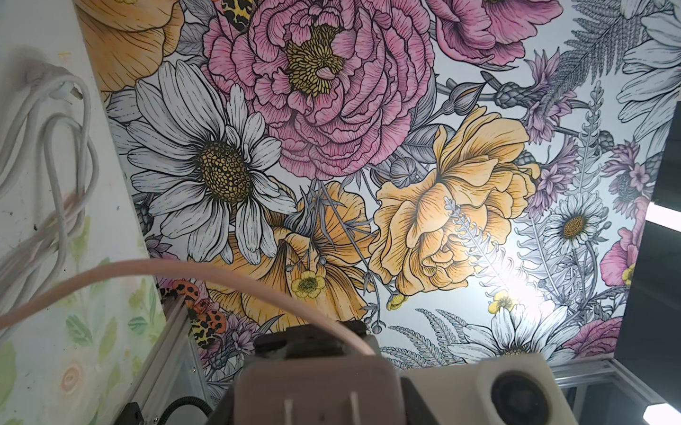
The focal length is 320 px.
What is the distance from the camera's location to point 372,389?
76mm

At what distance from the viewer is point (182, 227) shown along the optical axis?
556 millimetres

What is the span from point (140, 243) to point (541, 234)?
736 millimetres

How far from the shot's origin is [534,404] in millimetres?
140

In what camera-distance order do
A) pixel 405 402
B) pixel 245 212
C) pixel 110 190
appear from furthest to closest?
pixel 245 212 → pixel 110 190 → pixel 405 402

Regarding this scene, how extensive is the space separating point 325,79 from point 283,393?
0.503 meters

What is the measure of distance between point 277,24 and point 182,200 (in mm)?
312

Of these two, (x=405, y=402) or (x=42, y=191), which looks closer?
(x=405, y=402)

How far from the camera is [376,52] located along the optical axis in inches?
20.31

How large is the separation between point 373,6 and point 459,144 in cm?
25.8

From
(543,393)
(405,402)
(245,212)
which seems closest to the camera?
(405,402)

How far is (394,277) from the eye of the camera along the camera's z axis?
65.2cm

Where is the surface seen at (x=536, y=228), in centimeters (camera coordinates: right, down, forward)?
(38.8, 3.1, 66.1)

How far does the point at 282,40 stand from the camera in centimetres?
49.2

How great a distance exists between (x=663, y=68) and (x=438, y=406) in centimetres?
74.5

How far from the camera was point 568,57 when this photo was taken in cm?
56.6

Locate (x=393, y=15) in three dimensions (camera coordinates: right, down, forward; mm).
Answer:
(79, -283, 502)

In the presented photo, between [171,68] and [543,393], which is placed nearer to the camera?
[543,393]

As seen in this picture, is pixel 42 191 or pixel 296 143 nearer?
pixel 42 191

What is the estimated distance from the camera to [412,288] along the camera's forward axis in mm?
667

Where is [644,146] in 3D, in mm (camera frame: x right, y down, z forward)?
(568, -114, 636)

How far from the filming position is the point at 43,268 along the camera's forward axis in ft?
0.904

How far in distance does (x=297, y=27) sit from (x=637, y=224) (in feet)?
2.477
